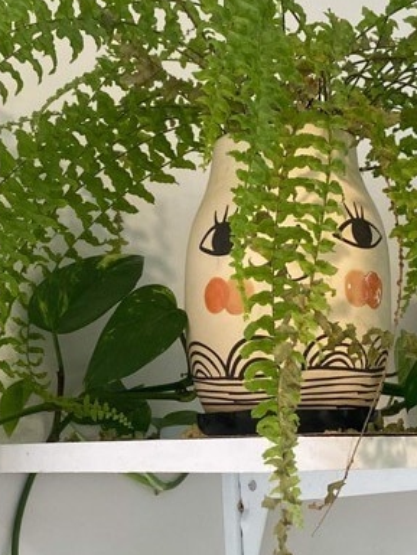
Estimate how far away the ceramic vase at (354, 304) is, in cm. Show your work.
Edge pixels: (226, 137), (226, 437)
True span: about 21.0 cm
Span in pixels = 437 - 137 = 300 px
Focal length: about 1130 px
Depth = focal length * true span / span in pixels = 1130 * 21.0 / 300 = 79.1 cm
